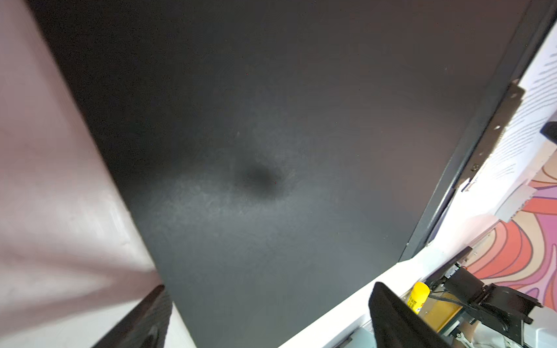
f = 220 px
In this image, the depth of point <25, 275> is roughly 6 centimeters.
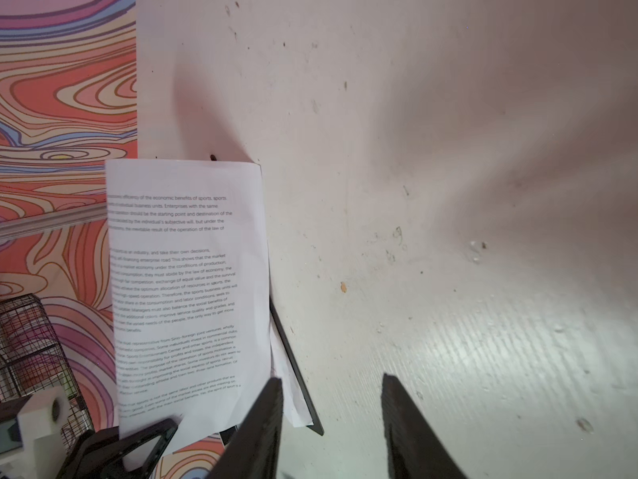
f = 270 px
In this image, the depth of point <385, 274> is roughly 15 centimeters.
